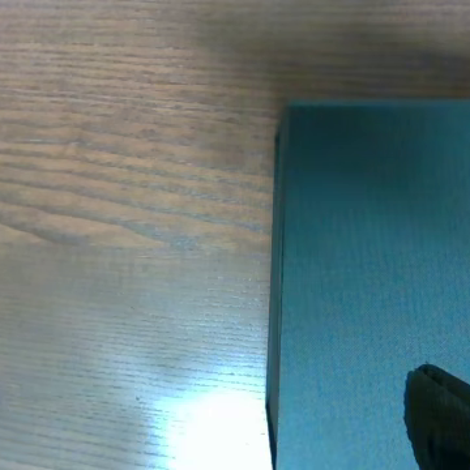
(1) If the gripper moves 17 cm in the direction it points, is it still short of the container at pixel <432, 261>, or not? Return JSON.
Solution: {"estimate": false}
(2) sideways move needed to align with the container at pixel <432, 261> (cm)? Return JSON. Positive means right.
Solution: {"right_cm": 10.7}
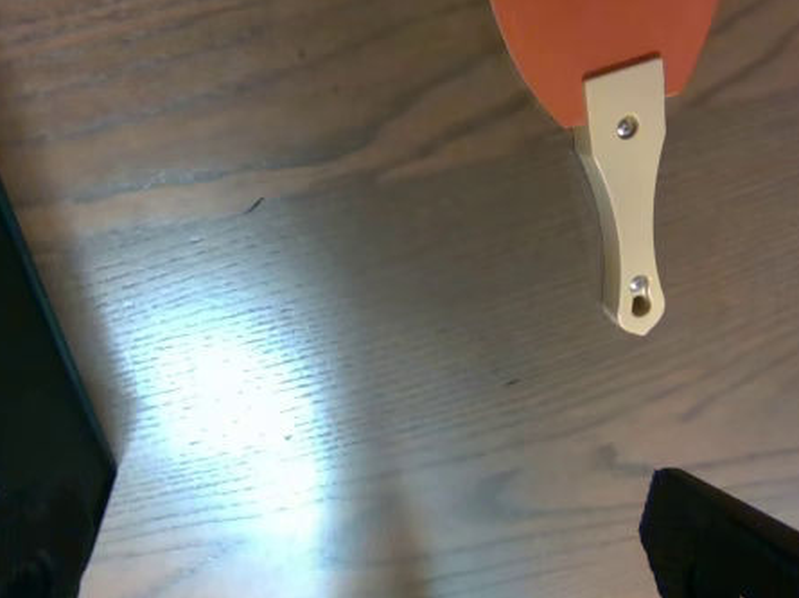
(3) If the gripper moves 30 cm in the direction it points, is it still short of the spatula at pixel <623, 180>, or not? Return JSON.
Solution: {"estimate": false}
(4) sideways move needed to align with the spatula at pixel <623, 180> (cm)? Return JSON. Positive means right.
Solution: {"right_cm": 11.3}
